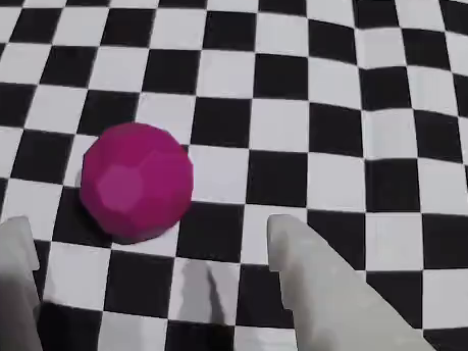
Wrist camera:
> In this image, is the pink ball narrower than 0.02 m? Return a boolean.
False
